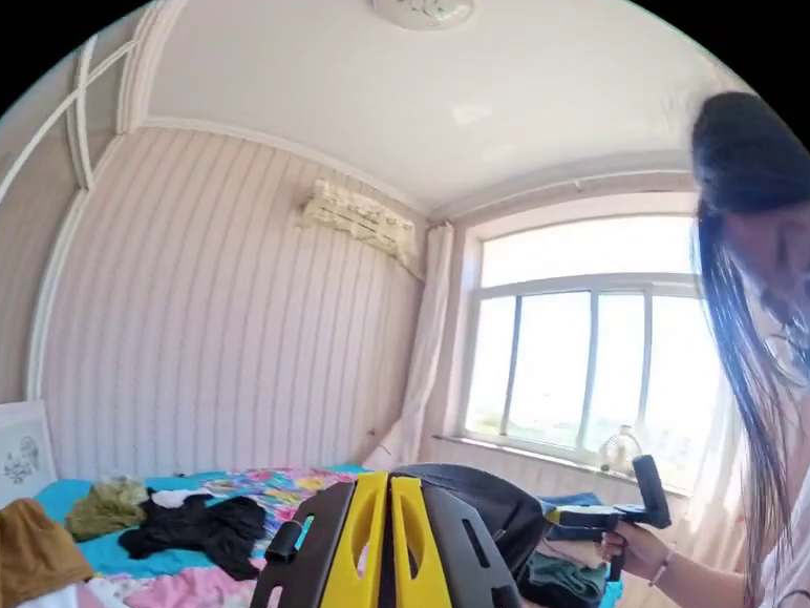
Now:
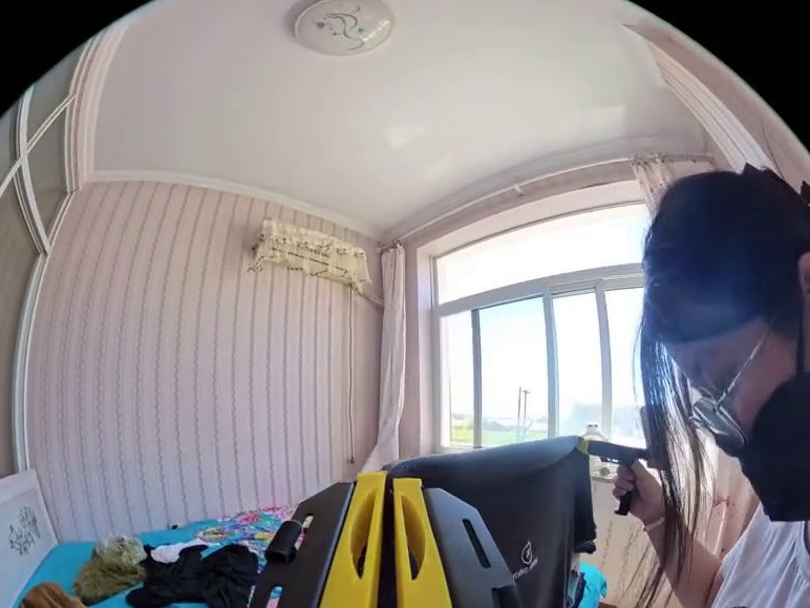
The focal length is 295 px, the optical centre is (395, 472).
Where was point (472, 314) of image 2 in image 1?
[516, 301]
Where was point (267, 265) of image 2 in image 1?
[313, 223]
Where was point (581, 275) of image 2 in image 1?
[631, 277]
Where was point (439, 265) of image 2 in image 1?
[486, 248]
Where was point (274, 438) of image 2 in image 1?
[297, 398]
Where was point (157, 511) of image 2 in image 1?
[166, 458]
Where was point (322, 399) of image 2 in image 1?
[351, 365]
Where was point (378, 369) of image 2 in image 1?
[411, 344]
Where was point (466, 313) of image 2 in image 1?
[509, 299]
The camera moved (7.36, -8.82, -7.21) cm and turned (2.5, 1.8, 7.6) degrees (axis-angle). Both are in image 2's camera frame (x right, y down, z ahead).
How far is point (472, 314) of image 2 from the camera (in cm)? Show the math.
Match in image 1: (516, 301)
Lens distortion: too large to triangulate
Depth by eye ≈ 220.0 cm
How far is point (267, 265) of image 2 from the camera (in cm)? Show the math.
Match in image 1: (313, 223)
Lens distortion: too large to triangulate
Depth by eye ≈ 175.5 cm
